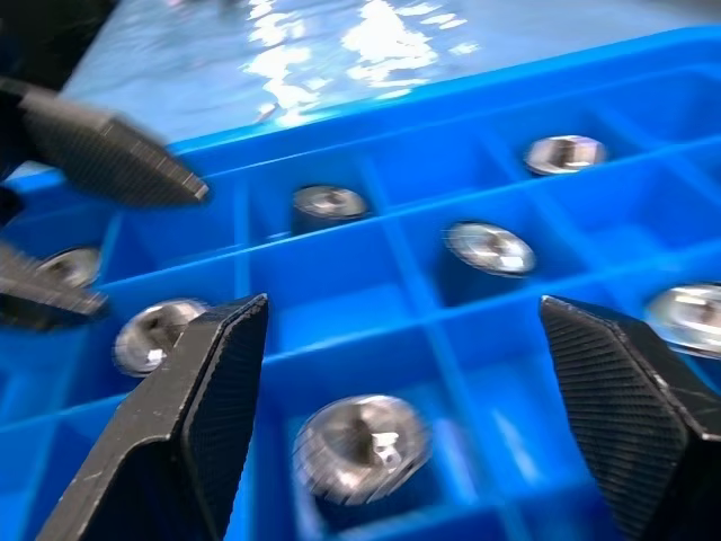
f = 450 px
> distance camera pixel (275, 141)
~18.1 cm
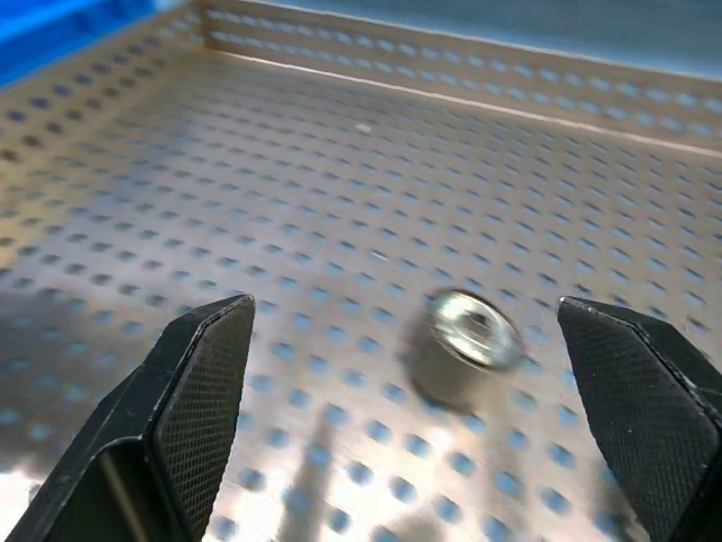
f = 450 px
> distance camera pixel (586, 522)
~13.7 cm
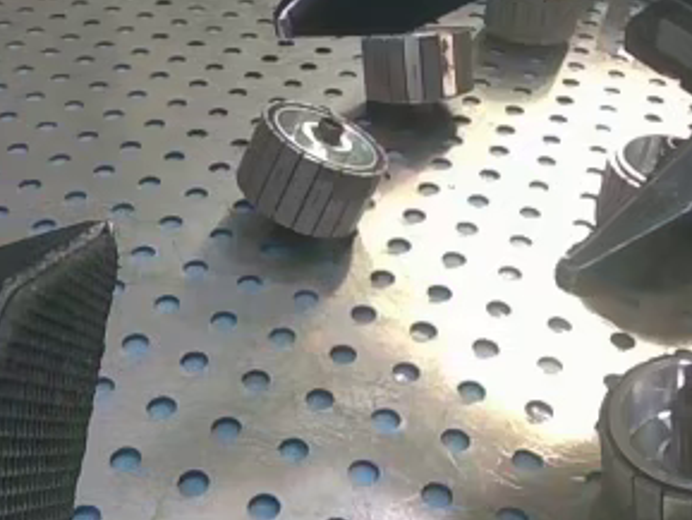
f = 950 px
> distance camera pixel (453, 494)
~18.8 cm
